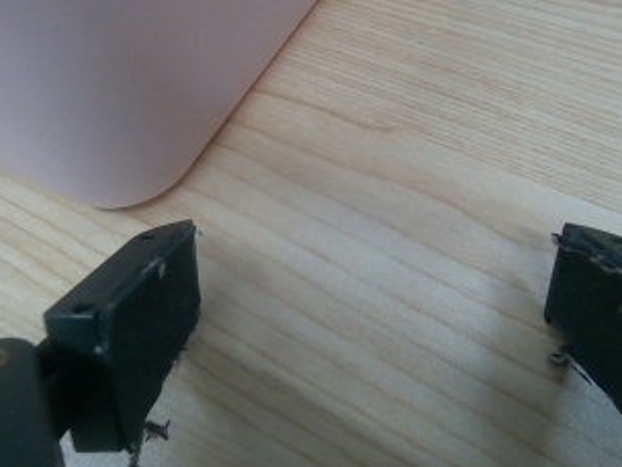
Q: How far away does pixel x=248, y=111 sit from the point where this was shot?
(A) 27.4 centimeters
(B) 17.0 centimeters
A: B
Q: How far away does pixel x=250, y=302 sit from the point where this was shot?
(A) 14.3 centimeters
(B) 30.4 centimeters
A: A
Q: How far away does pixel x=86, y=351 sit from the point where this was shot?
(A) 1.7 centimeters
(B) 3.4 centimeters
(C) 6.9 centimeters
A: C
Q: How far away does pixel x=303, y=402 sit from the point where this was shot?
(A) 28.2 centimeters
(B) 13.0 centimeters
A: B
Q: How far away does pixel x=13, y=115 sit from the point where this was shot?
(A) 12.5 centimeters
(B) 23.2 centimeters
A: A
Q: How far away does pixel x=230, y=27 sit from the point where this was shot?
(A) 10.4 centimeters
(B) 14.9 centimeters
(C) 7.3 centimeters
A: B
